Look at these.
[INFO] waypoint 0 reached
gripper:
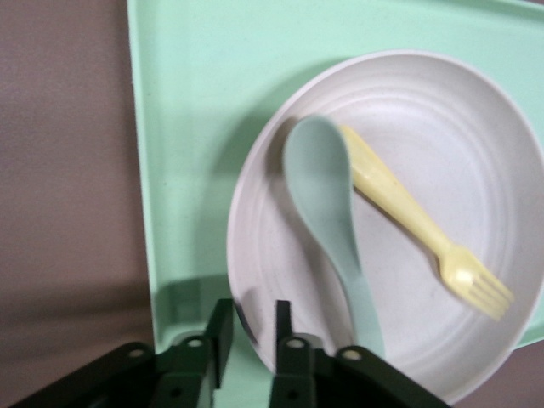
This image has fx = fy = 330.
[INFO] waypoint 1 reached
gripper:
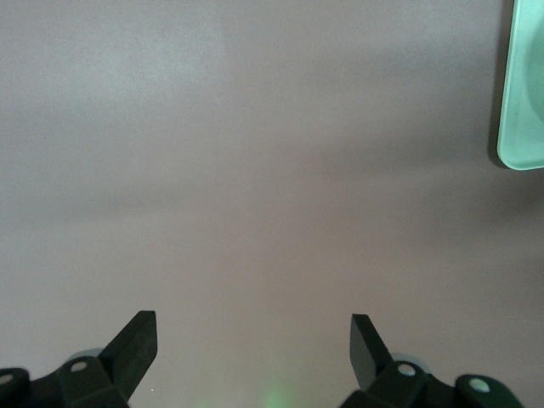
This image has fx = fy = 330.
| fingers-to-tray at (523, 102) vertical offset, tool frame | 16.6 cm up |
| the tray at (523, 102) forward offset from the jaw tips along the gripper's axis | 23.6 cm |
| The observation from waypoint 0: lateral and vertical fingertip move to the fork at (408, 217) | 8.5 cm right and 5.4 cm up |
